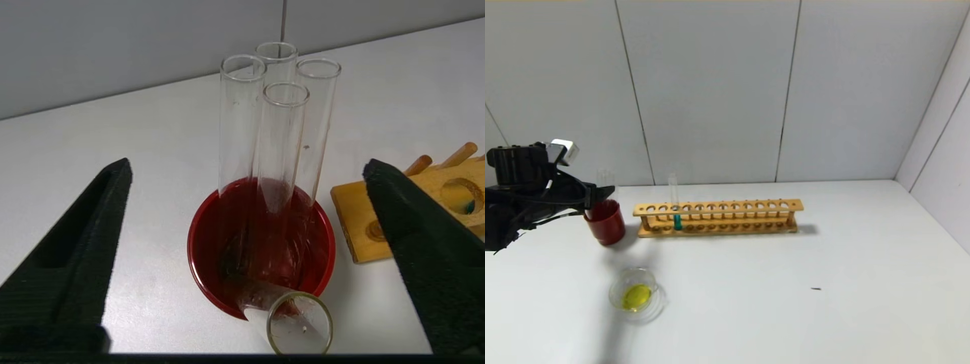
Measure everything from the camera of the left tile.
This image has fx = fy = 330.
<question>Is the cup seen at (204, 263) nearer the camera than the point at (154, 131), or is it the reverse?</question>
<answer>the cup seen at (204, 263)</answer>
<question>Is the point at (138, 236) nearer the camera than the point at (60, 126), or is it the reverse?</question>
<answer>the point at (138, 236)</answer>
<question>Is the point at (259, 238) nearer the camera than the point at (476, 31), or is it the reverse?</question>
<answer>the point at (259, 238)</answer>
